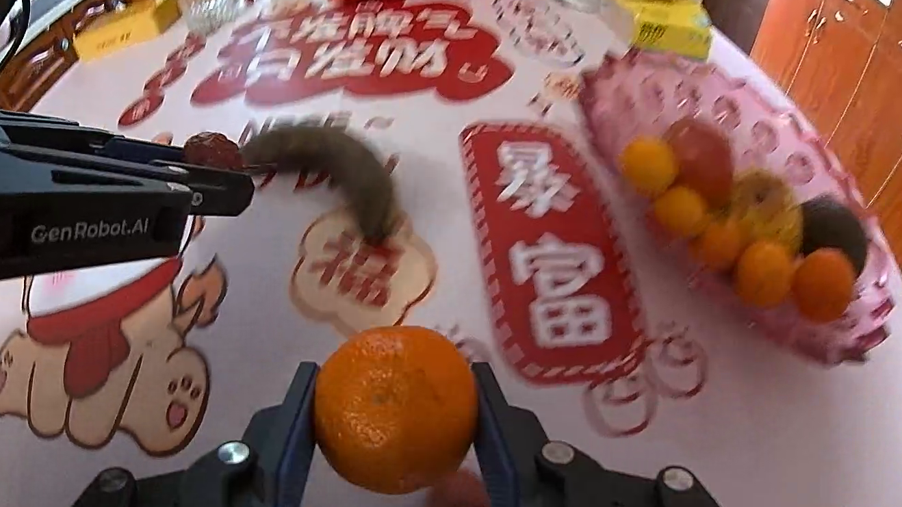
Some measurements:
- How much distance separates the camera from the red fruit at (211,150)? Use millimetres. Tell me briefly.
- Depth: 160 mm.
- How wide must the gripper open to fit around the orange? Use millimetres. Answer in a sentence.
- I'd estimate 41 mm.
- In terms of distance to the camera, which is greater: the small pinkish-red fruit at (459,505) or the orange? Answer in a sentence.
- I think the small pinkish-red fruit.
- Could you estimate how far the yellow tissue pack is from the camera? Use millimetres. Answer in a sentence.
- It's roughly 367 mm from the lens.
